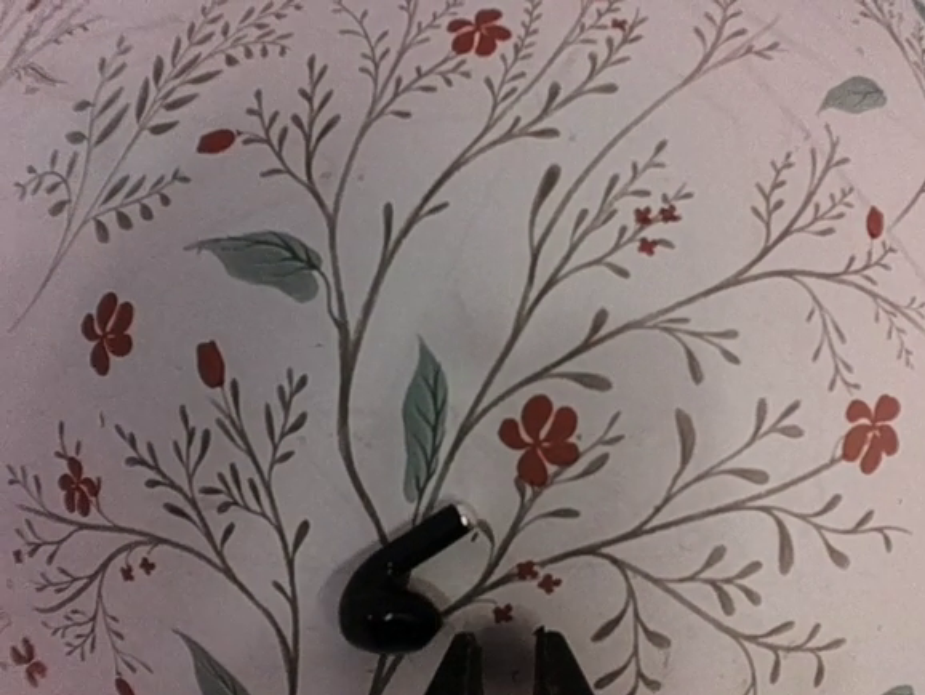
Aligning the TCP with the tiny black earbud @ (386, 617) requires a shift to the left.
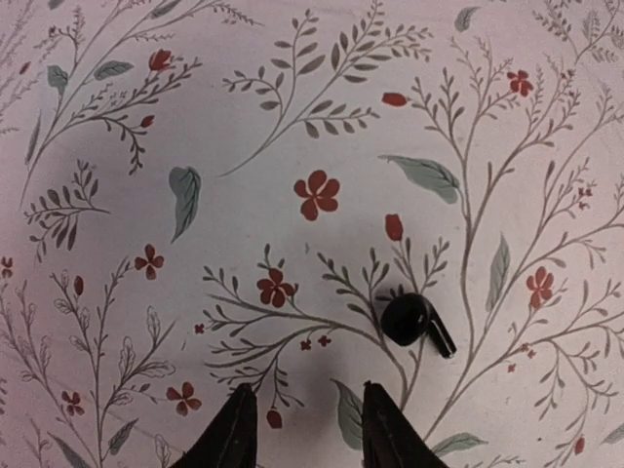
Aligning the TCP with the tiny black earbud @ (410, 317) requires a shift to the right.
